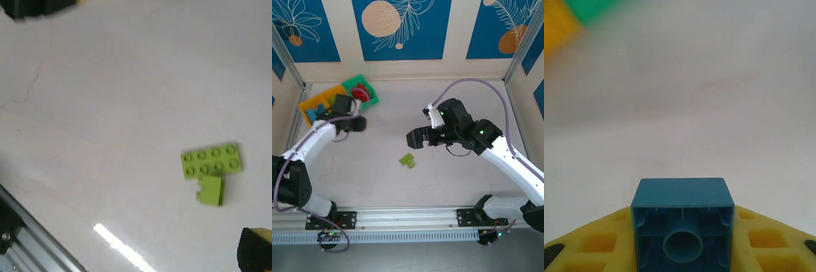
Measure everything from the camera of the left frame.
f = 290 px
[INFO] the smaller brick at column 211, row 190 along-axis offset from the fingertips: 178 millimetres
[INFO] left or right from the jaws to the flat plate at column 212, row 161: Right
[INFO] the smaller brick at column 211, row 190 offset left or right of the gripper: Right by 121 millimetres
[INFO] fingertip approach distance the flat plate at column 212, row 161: 213 millimetres
